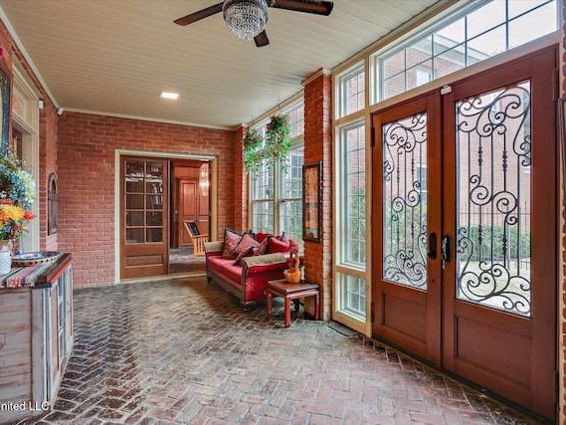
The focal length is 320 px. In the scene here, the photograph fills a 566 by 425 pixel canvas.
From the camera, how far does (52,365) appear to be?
213 cm

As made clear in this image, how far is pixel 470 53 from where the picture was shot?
2456 millimetres

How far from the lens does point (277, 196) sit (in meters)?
5.35

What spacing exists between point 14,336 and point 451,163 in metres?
3.31

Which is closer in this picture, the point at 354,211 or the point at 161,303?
the point at 354,211

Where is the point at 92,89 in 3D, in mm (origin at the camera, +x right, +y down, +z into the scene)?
(-2628, -1696, 4323)

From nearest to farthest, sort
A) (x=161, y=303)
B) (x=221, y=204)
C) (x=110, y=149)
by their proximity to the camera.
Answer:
1. (x=161, y=303)
2. (x=110, y=149)
3. (x=221, y=204)

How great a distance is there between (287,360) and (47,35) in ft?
12.2

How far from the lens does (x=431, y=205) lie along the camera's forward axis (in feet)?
8.77

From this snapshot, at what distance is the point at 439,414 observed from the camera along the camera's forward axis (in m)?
2.04

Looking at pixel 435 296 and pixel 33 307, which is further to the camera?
pixel 435 296

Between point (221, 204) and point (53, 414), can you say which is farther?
point (221, 204)

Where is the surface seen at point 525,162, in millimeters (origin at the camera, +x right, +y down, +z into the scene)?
(1631, -334, 2127)

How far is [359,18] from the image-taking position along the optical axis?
2.76 m

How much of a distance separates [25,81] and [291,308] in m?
4.21

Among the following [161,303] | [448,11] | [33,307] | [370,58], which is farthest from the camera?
[161,303]

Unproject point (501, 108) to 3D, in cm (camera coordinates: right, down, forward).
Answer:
(156, -74, 225)

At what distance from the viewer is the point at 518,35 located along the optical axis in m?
2.16

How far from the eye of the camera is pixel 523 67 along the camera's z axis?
6.86ft

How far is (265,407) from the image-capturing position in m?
2.13

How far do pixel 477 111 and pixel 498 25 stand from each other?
61 centimetres

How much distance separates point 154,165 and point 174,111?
117cm

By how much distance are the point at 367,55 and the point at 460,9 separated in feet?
3.08
